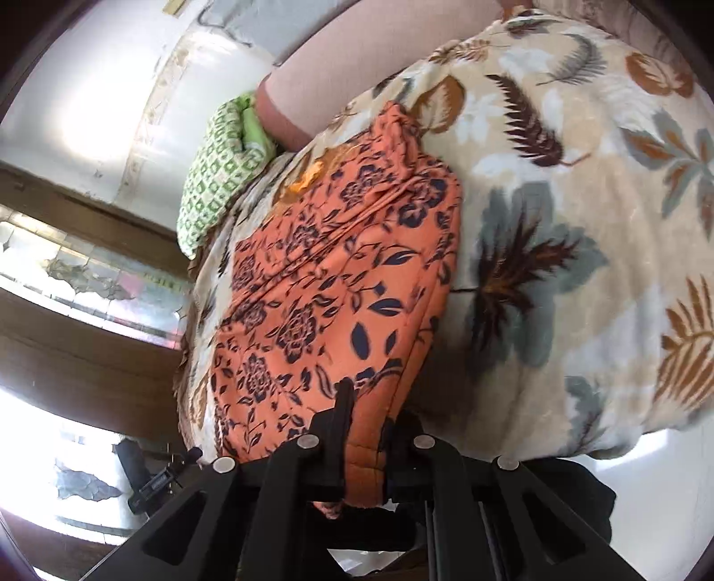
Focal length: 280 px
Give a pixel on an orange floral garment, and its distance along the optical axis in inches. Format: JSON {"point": [330, 286], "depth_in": 12.6}
